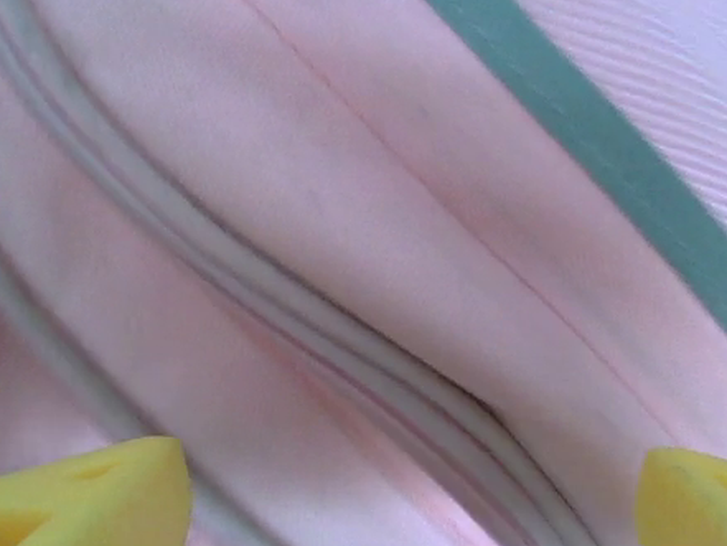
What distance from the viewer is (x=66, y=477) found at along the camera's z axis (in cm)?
8.0

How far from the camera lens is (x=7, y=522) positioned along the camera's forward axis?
7.5cm

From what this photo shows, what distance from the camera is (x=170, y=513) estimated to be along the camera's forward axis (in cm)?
9.2

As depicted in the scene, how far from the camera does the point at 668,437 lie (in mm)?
112

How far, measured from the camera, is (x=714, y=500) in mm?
72

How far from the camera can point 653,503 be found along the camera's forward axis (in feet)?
0.288

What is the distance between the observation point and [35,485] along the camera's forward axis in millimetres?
79

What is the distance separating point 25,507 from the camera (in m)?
0.074

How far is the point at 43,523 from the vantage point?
2.85 inches
